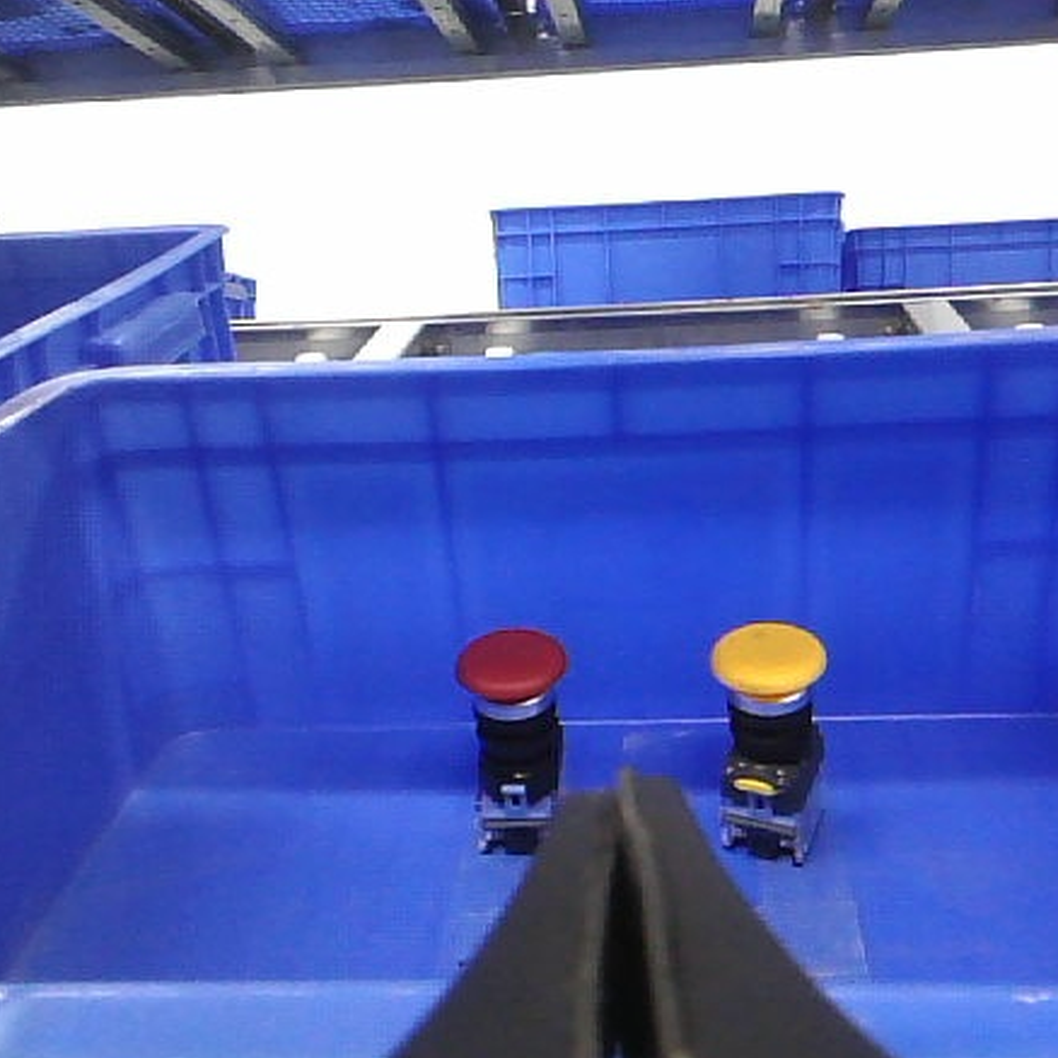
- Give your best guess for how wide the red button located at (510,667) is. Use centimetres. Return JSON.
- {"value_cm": 3.8}
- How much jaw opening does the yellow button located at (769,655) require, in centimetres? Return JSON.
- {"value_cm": 3.8}
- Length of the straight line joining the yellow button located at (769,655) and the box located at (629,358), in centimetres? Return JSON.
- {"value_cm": 12.2}
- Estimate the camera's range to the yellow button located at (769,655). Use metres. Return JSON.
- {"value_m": 0.398}
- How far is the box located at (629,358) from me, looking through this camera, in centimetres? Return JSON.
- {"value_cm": 43.8}
